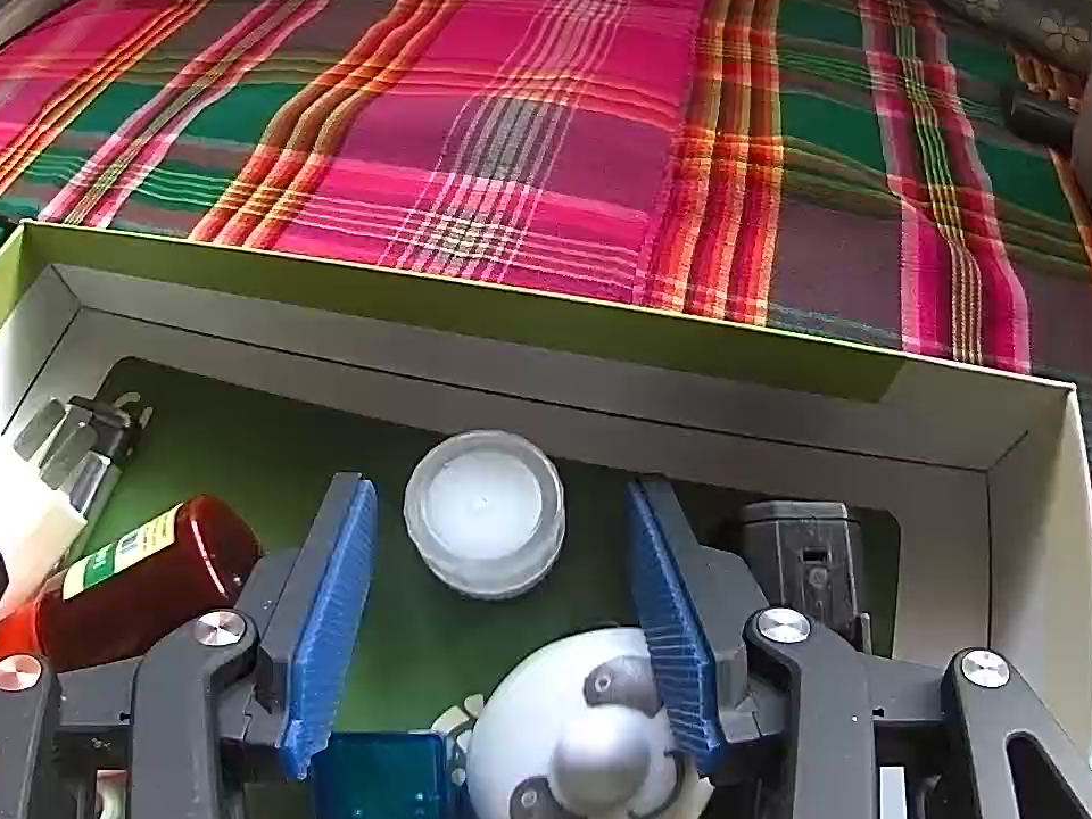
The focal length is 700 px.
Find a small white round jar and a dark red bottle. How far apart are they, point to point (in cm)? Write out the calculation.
Small white round jar: at (484, 513), depth ≈ 11.4 cm
Dark red bottle: at (145, 580), depth ≈ 9.4 cm
Difference in the image plane ≈ 5.3 cm
Depth difference = 11.4 − 9.4 = 2.0 cm
Straight-line distance = √(difference in the image plane² + depth difference²) = √(5.3² + 2.0²) = 5.7 cm
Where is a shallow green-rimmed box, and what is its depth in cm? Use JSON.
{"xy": [449, 286], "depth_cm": 12.4}
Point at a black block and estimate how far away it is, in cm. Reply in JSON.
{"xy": [805, 563], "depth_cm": 9.9}
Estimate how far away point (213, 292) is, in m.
0.147
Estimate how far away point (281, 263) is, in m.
0.133
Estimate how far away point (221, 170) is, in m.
0.210
